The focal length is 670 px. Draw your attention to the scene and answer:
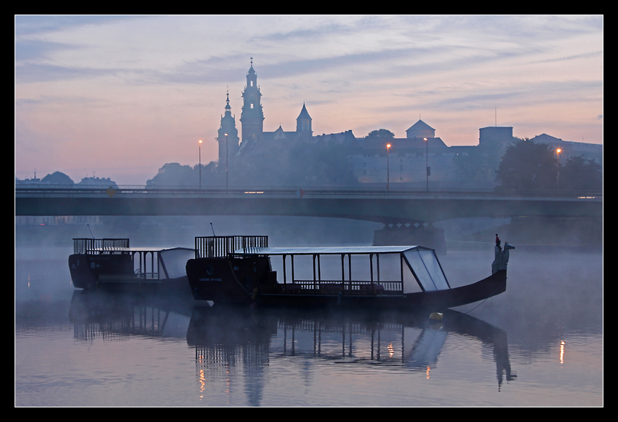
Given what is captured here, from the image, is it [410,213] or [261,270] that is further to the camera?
[410,213]

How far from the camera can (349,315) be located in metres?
34.1

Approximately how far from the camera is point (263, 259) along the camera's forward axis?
37281mm

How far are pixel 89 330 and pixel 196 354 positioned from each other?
875 cm

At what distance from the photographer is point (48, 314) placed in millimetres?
37344

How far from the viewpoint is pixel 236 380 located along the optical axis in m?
21.5

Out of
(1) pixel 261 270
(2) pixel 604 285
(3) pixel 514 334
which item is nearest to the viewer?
(2) pixel 604 285

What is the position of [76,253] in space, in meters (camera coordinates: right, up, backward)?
(-16.71, -3.06, -48.00)

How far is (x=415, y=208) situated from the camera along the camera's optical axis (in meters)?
76.0

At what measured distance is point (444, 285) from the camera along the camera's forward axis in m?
35.5

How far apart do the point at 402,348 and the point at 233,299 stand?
13.2 metres

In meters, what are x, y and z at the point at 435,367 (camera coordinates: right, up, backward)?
(4.38, -5.38, -23.02)

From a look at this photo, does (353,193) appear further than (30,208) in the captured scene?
Yes

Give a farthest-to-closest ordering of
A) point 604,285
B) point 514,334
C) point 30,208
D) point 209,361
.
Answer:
point 30,208
point 514,334
point 209,361
point 604,285

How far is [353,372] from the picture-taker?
2217 cm

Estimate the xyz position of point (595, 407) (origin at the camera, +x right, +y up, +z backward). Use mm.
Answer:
(7898, -5416, -18375)

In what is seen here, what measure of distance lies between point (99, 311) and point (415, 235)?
1848 inches

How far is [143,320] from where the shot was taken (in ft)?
115

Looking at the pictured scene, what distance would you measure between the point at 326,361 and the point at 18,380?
10.4 meters

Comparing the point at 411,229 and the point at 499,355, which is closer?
the point at 499,355

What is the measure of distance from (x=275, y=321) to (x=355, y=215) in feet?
136

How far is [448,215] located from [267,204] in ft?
70.6

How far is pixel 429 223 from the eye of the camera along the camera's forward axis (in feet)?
261
